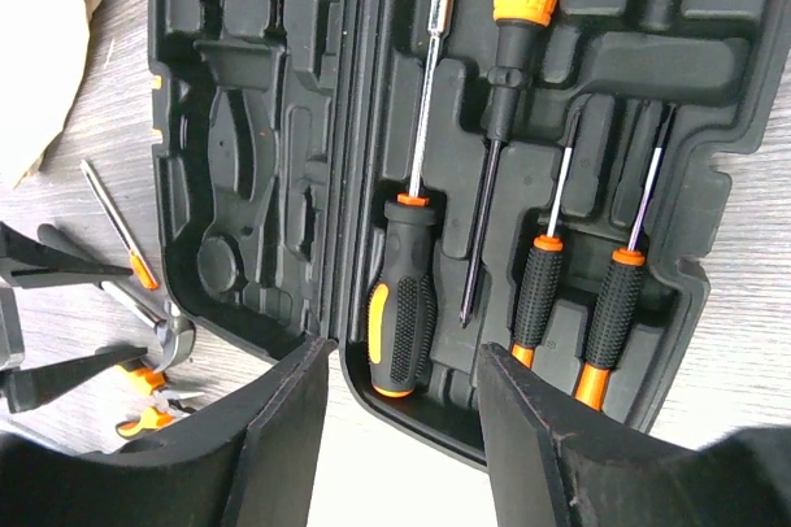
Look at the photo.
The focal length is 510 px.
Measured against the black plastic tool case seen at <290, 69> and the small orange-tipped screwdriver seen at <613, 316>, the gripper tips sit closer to the small orange-tipped screwdriver.
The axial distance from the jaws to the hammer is 13.3 cm.
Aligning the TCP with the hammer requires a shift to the left.
